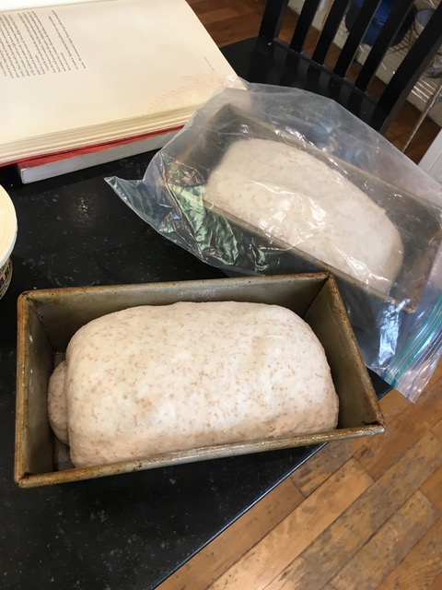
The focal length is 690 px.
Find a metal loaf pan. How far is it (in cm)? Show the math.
Location: (92, 303)
Opposite edges: (17, 381), (354, 345)
Apparent size = sqrt((354 - 17)^2 + (381 - 345)^2) = 339 px
Real size: about 23.0 cm
Distance from the camera = focal length * real size / apparent size = 690 * 23.0 / 339 = 46.8 cm
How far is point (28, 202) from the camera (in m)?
0.567
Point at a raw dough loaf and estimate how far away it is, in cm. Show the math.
Location: (190, 379)
Opposite edges: (54, 393), (328, 368)
Apparent size = sqrt((328 - 54)^2 + (393 - 368)^2) = 275 px
Real size: about 18.1 cm
Distance from the camera = focal length * real size / apparent size = 690 * 18.1 / 275 = 45.4 cm
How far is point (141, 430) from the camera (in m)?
0.435
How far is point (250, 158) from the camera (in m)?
0.579
